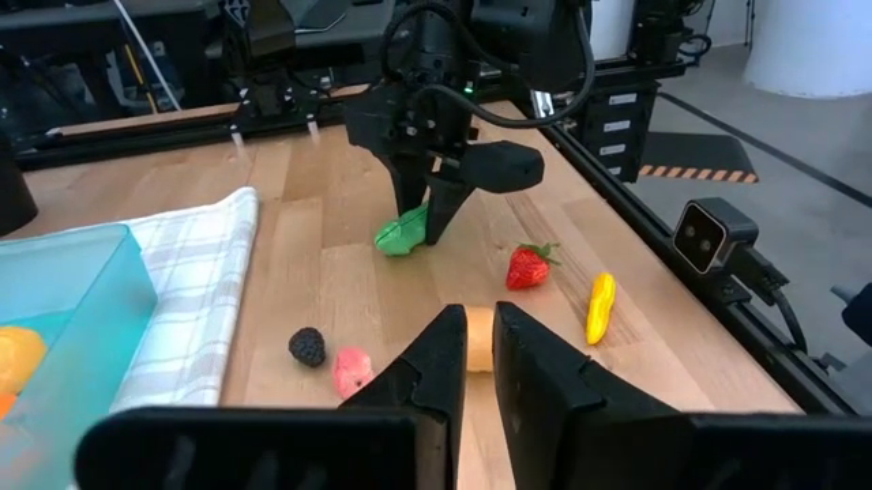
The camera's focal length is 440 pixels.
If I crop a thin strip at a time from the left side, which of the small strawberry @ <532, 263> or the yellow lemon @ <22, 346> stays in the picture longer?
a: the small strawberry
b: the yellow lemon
a: the small strawberry
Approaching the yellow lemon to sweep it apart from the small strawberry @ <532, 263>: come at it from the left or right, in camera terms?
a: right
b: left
a: right
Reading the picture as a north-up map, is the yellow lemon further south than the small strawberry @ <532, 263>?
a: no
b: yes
b: yes
